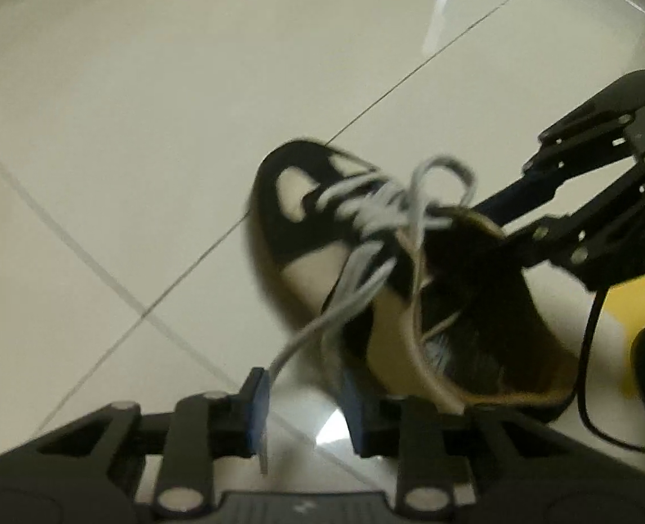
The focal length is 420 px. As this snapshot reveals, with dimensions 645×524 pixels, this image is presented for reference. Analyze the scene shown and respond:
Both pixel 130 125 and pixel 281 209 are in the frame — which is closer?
pixel 281 209

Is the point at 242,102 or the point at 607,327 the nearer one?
the point at 607,327

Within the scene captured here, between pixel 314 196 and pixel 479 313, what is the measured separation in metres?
0.114

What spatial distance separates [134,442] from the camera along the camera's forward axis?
0.268ft

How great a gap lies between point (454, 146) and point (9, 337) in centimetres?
39.6

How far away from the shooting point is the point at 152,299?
0.826 ft

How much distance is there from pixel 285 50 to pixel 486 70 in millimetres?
256

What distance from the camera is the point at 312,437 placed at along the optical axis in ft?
0.720

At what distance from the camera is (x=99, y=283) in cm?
25.2

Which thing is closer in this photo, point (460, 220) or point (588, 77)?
point (460, 220)

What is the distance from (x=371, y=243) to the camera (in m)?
0.192

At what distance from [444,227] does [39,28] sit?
62.7cm

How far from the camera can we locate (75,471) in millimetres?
59

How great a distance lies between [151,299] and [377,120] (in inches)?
10.07

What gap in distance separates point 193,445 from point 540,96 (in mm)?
559

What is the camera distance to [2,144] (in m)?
0.314

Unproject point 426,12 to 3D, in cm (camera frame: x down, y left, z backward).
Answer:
(-38.6, -16.4, -55.9)

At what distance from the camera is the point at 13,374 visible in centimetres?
20.9

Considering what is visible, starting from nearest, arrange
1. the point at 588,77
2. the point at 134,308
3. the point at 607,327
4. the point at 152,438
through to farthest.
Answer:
1. the point at 152,438
2. the point at 134,308
3. the point at 607,327
4. the point at 588,77

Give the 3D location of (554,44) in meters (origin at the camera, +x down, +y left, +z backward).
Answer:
(-0.395, -0.423, -0.605)

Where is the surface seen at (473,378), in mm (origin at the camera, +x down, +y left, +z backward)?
(61, -81, -209)

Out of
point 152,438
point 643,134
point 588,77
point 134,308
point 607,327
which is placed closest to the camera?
point 152,438

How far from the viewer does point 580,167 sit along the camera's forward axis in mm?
183
